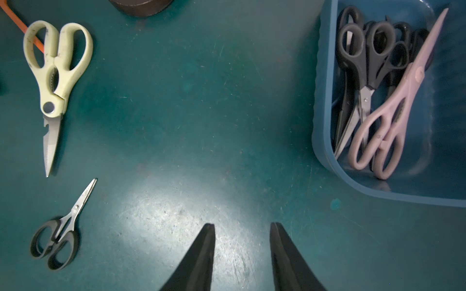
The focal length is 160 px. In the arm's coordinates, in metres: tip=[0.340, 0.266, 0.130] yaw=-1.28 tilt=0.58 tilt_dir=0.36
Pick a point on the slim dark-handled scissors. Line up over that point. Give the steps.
Slim dark-handled scissors: pixel (62, 237)
Going straight down, the gripper lands at: (241, 197)
Error right in the picture ≈ -0.234 m
Error up in the picture ≈ -0.051 m
Picture right, in the arm's axes = (cos(yaw), sin(yaw)) = (cos(-1.28), sin(-1.28)) = (0.287, -0.958)
Picture up, in the arm's axes = (-sin(yaw), cos(yaw)) = (0.958, 0.287)
Move = error right · picture right + error up · picture up = -0.234 · (0.287, -0.958) + (-0.051) · (0.958, 0.287) = (-0.116, 0.210) m
Goal = tip + move = (0.340, 0.266) + (-0.116, 0.210) = (0.224, 0.476) m
Distance to move = √((-0.116)² + 0.210²) = 0.240 m
Lined up before moving (within 0.02 m)? 0.240 ≥ 0.02, so no
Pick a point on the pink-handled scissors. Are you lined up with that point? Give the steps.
Pink-handled scissors: pixel (390, 133)
Going straight down, the gripper lands at: (241, 197)
Error right in the picture ≈ 0.170 m
Error up in the picture ≈ 0.074 m
Picture right, in the arm's axes = (cos(yaw), sin(yaw)) = (cos(-1.28), sin(-1.28)) = (0.287, -0.958)
Picture up, in the arm's axes = (-sin(yaw), cos(yaw)) = (0.958, 0.287)
Move = error right · picture right + error up · picture up = 0.170 · (0.287, -0.958) + 0.074 · (0.958, 0.287) = (0.120, -0.142) m
Goal = tip + move = (0.340, 0.266) + (0.120, -0.142) = (0.460, 0.124) m
Distance to move = √(0.120² + (-0.142)²) = 0.186 m
Lined up (within 0.02 m)? 0.186 ≥ 0.02, so no
